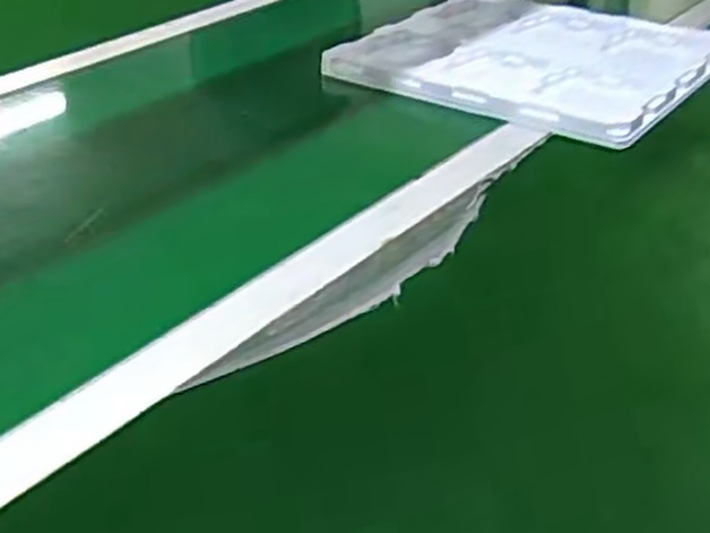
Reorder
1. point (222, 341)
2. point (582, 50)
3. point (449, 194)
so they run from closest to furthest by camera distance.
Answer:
1. point (222, 341)
2. point (449, 194)
3. point (582, 50)

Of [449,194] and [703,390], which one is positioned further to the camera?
[449,194]

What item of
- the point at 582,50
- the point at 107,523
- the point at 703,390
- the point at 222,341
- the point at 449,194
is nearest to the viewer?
the point at 107,523

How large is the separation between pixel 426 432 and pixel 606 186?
31.1 cm

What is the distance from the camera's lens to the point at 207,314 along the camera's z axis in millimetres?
541

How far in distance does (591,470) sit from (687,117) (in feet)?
1.419

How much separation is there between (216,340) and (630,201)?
329 mm

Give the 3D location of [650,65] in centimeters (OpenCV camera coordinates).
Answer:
(27.2, -18.5, 82.4)

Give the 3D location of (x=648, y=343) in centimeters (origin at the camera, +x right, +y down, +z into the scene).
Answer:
(16.6, 4.4, 50.4)

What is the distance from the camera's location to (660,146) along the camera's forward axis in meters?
0.725

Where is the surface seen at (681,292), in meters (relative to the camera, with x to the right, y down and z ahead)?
(0.201, 0.016, 0.550)

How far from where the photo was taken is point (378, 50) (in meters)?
0.892

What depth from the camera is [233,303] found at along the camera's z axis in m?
0.546

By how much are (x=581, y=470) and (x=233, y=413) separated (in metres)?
0.175

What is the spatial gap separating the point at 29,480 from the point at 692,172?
52.9 centimetres

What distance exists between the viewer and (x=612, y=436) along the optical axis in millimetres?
448

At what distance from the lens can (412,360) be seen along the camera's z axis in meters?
0.499

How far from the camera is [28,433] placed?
17.92 inches

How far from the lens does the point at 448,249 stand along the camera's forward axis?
0.592 meters

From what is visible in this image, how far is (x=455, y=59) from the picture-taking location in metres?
0.861

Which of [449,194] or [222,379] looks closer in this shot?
[222,379]

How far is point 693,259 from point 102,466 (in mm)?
389

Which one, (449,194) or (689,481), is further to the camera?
(449,194)
